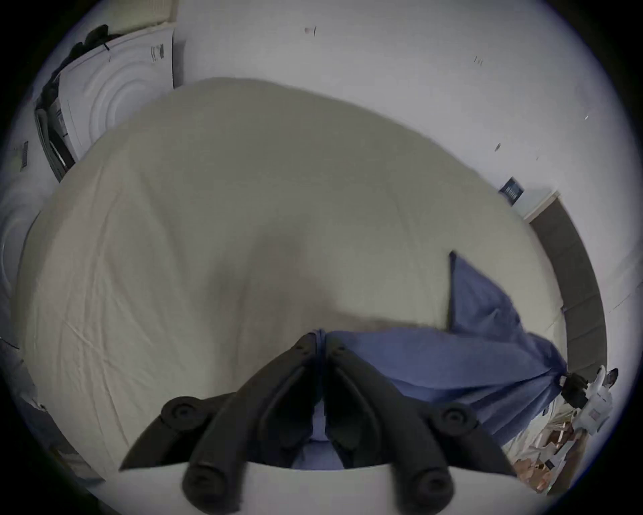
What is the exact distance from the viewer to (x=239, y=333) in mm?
158

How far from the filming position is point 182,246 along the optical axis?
0.582 ft

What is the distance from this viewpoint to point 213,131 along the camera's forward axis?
28.5 centimetres

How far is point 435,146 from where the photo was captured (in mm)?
627

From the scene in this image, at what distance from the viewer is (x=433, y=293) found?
236 millimetres

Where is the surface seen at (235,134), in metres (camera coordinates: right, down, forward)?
(-0.166, -0.239, 0.292)

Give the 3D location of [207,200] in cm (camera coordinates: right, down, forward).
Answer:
(-15.0, -7.5, 21.2)

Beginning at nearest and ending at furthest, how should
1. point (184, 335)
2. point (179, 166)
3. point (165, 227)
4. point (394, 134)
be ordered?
point (184, 335) < point (165, 227) < point (179, 166) < point (394, 134)

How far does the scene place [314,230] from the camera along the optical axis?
230mm

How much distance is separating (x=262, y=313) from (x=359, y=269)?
0.120m

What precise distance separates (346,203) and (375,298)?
14.0 centimetres

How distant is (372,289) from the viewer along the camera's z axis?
0.701 ft

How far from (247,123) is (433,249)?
1.449 feet

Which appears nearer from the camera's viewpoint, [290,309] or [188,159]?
[290,309]

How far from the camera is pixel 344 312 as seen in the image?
0.193 m

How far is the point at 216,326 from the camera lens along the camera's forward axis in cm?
15.4

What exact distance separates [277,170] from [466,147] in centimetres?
94.8

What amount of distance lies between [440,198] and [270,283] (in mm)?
406

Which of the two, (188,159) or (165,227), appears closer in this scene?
(165,227)

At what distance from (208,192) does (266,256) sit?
0.128 metres

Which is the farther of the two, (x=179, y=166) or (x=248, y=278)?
(x=179, y=166)

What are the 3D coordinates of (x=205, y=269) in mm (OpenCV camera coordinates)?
(-122, 12, 175)

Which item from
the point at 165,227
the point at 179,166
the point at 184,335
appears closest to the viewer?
the point at 184,335
